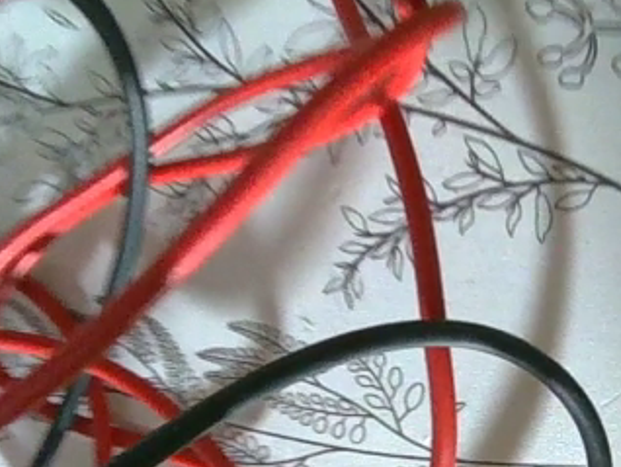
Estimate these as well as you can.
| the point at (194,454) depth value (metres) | 0.128 |
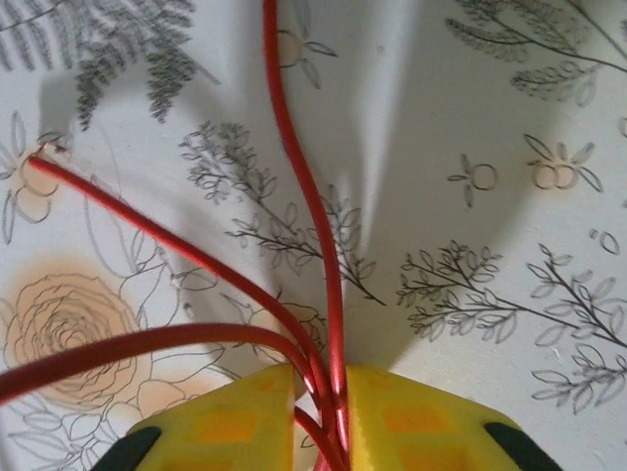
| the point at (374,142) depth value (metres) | 0.085 |
